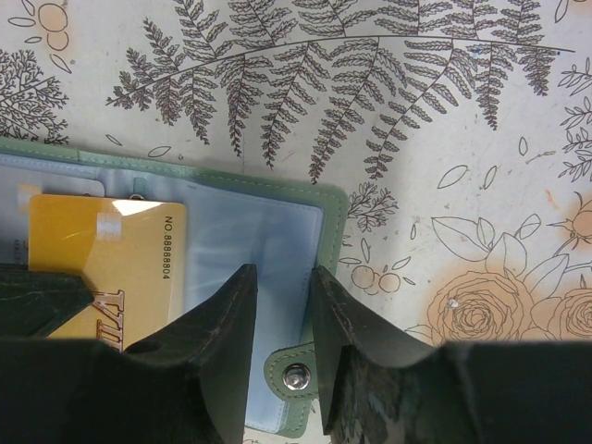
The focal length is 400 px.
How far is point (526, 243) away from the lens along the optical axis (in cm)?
15.1

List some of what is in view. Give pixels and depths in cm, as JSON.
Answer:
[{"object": "card holder", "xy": [332, 206], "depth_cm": 15.2}]

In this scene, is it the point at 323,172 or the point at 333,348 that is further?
the point at 323,172

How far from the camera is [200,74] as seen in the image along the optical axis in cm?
14.4

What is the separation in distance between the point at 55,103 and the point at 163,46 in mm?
47

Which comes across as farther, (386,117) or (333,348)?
(386,117)

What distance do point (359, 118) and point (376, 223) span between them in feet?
0.13

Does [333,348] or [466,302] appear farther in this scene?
[466,302]

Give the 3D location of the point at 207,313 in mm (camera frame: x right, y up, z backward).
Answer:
(-21, -22, -95)

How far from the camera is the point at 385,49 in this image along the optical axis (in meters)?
0.14

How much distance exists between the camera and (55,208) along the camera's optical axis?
0.14 meters

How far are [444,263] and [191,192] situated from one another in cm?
10.0

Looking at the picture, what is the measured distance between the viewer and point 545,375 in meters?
0.03

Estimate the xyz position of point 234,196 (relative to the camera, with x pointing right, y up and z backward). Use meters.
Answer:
(-0.024, 0.010, -0.152)

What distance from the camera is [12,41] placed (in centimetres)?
14.4

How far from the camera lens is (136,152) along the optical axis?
150mm

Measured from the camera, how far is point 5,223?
0.508 ft

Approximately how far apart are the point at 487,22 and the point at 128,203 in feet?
0.46
